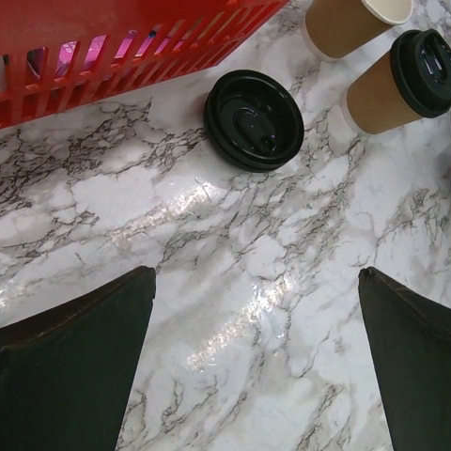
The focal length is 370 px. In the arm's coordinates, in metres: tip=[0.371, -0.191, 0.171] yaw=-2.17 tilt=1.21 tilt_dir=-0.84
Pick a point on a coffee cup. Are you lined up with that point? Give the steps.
Coffee cup: pixel (413, 84)
Where the gripper would land if it went straight down: (154, 300)
Error right in the picture ≈ 0.194 m
Error up in the picture ≈ 0.198 m
Picture right, in the arm's axes = (cos(yaw), sin(yaw)) = (cos(-2.17), sin(-2.17)) = (-0.564, -0.826)
Picture up, in the arm's axes = (-sin(yaw), cos(yaw)) = (0.826, -0.564)
Move = error right × picture right + error up × picture up = 0.194 × (-0.564, -0.826) + 0.198 × (0.826, -0.564) = (0.054, -0.272) m
Goal = tip + move = (0.371, -0.191) + (0.054, -0.272) = (0.425, -0.463) m
Distance to move = √(0.054² + (-0.272)²) = 0.277 m
Lined up (within 0.02 m)? 0.277 ≥ 0.02, so no
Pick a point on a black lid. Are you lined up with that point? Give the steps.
Black lid: pixel (253, 117)
Where the gripper would land if it went straight down: (154, 300)
Error right in the picture ≈ 0.068 m
Error up in the picture ≈ 0.163 m
Picture right, in the arm's axes = (cos(yaw), sin(yaw)) = (cos(-2.17), sin(-2.17)) = (-0.564, -0.826)
Picture up, in the arm's axes = (-sin(yaw), cos(yaw)) = (0.826, -0.564)
Move = error right × picture right + error up × picture up = 0.068 × (-0.564, -0.826) + 0.163 × (0.826, -0.564) = (0.096, -0.148) m
Goal = tip + move = (0.371, -0.191) + (0.096, -0.148) = (0.467, -0.339) m
Distance to move = √(0.096² + (-0.148)²) = 0.176 m
Lined up (within 0.02 m)? 0.176 ≥ 0.02, so no
